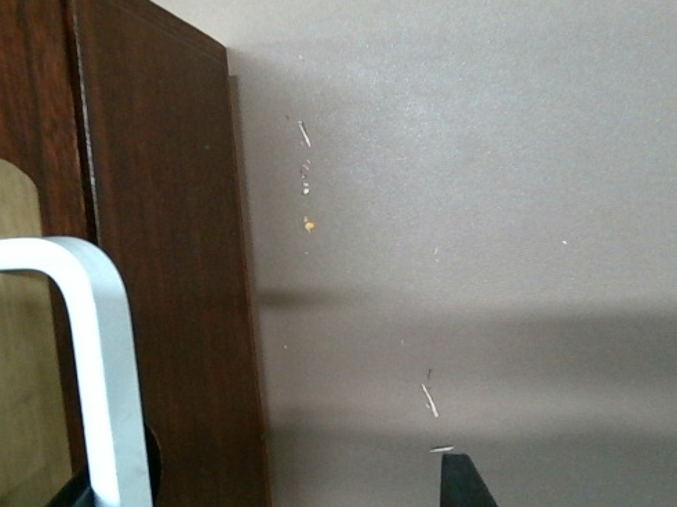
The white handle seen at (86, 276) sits 8.5 cm from the gripper's fingertips.
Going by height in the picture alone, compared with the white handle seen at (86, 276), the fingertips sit lower.
